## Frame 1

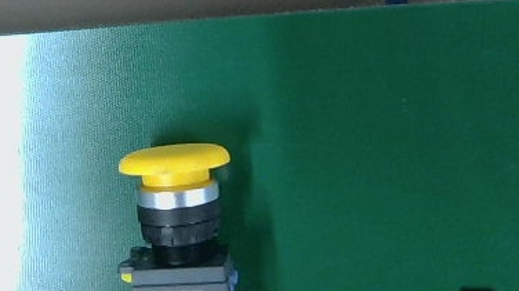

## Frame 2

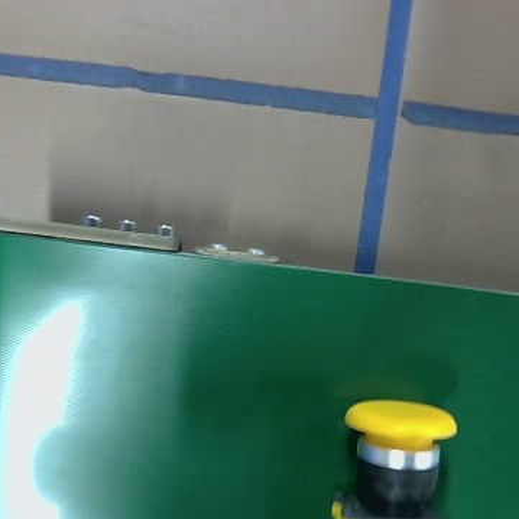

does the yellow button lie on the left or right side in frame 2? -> Right.
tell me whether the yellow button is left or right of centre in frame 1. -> Left.
